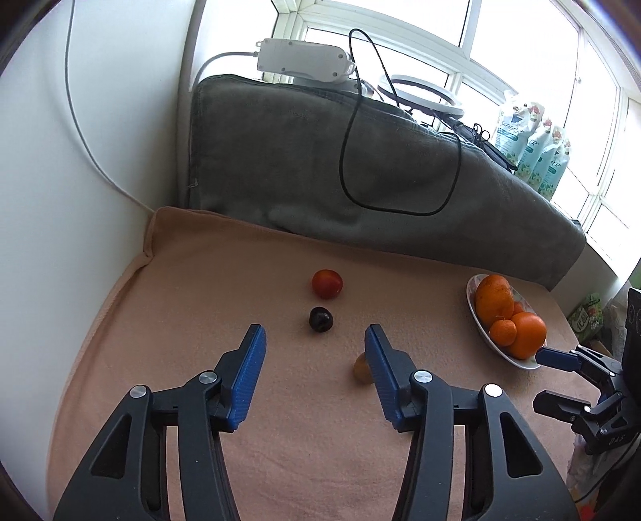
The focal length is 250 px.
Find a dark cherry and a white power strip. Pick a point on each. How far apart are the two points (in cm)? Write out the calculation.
Dark cherry: at (321, 319), depth ≈ 22.7 cm
White power strip: at (304, 60), depth ≈ 21.5 cm
Offset across the image ≈ 29.4 cm
Depth offset = 22.7 − 21.5 = 1.2 cm
Distance = √(offset across the image² + depth offset²) = √(29.4² + 1.2²) = 29.4 cm
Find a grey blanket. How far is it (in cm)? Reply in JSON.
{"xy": [280, 160], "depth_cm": 27.1}
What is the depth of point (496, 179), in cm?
26.3
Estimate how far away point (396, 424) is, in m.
0.064
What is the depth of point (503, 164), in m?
0.294
